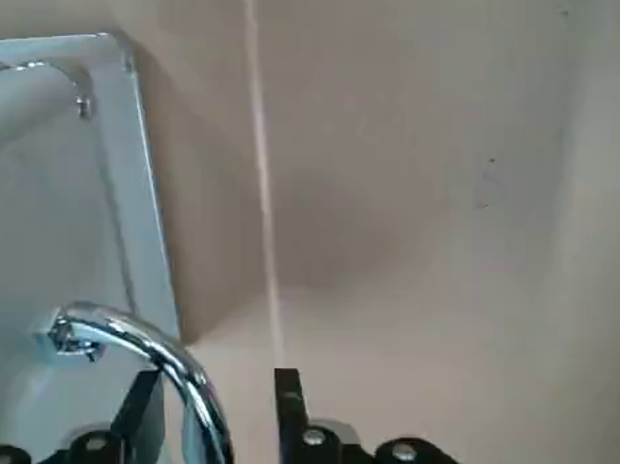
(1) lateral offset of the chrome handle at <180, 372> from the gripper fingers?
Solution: left 1.2 centimeters
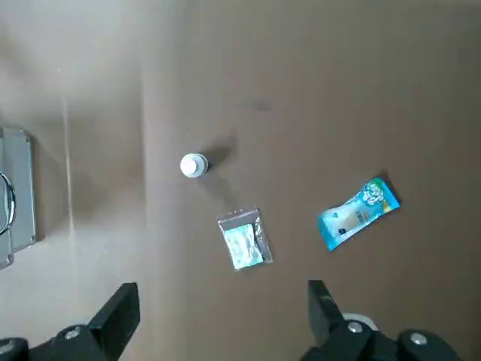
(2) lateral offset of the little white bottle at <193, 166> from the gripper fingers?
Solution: left 7.9 centimeters
